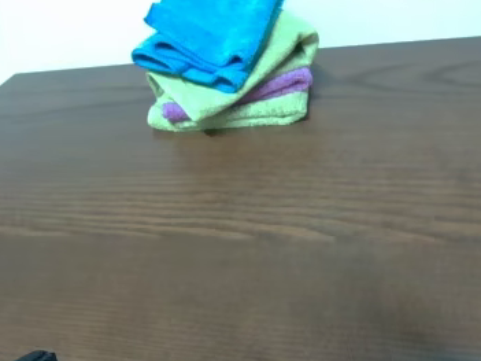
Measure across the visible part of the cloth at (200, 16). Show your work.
Actual span ≈ 10.8 cm
Opposite edges: (161, 2), (265, 39)
Apparent span = √((265 − 161)² + (39 − 2)²) = 110 px
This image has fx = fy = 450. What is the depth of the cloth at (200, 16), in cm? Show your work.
Distance = focal length × actual span / apparent span = 450 × 10.8 / 110 = 44.2 cm
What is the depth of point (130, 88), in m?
0.579
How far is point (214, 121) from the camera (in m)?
0.452
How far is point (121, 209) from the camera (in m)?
0.389
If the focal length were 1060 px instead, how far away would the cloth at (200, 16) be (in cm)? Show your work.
Distance = focal length × actual span / apparent span = 1060 × 10.8 / 110 = 104.1 cm
